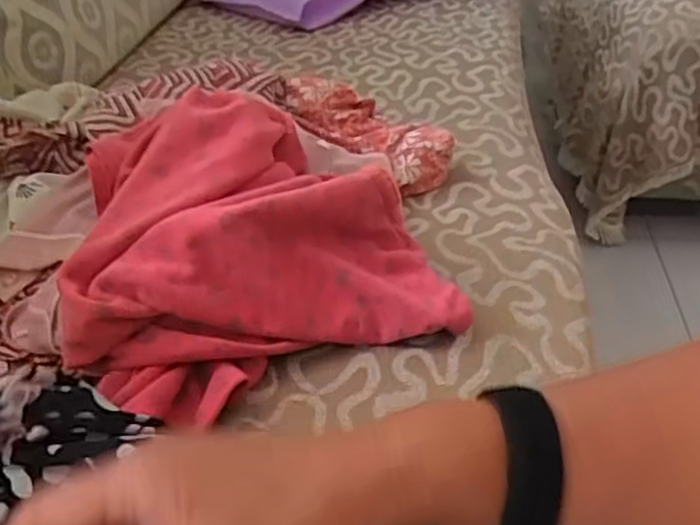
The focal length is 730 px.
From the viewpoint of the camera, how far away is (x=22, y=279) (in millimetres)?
538

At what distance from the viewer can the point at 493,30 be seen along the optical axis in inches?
37.14

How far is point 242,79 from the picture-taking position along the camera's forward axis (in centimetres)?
66.4

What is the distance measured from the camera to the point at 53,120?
0.664 metres

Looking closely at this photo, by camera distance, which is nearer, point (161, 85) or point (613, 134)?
point (161, 85)

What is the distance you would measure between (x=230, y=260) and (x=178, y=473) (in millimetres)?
208

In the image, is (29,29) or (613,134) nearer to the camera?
(29,29)

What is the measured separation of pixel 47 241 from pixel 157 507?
0.347m

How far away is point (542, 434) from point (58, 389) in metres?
0.224

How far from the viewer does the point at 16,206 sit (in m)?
0.572

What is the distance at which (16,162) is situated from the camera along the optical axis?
1.947 feet

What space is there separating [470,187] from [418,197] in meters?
0.050

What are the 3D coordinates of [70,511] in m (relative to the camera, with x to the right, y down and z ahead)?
(-0.097, 0.086, 0.255)

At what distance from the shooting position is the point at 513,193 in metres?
0.662

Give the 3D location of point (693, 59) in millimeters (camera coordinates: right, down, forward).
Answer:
(485, -287, 1036)

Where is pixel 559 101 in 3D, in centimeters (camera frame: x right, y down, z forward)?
(37.3, -28.7, 130.8)

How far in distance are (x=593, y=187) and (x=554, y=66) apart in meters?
0.351

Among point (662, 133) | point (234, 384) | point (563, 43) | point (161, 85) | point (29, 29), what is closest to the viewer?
point (234, 384)

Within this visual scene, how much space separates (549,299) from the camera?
539mm

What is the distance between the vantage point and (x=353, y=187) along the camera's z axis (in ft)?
1.593

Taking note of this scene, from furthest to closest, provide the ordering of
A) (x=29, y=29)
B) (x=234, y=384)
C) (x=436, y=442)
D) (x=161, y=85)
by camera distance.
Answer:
(x=29, y=29), (x=161, y=85), (x=234, y=384), (x=436, y=442)

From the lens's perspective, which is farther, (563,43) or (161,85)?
(563,43)

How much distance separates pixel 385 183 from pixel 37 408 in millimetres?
260
